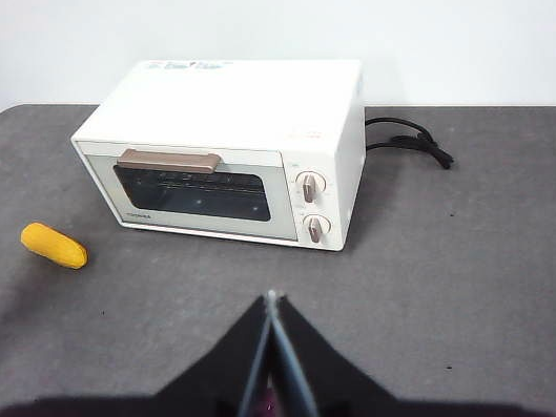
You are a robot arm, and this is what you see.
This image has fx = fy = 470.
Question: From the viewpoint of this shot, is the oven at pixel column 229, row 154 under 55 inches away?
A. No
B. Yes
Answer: B.

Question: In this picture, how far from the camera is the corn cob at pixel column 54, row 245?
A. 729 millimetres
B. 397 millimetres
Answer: A.

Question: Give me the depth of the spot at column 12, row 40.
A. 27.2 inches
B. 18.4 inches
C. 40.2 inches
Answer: C.

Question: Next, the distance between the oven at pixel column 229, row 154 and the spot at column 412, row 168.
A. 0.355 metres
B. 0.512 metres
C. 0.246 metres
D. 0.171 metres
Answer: A.

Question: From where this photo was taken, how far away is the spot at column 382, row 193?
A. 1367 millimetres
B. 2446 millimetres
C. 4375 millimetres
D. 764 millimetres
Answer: D.

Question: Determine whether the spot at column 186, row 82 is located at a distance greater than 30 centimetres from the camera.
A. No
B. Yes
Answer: B.

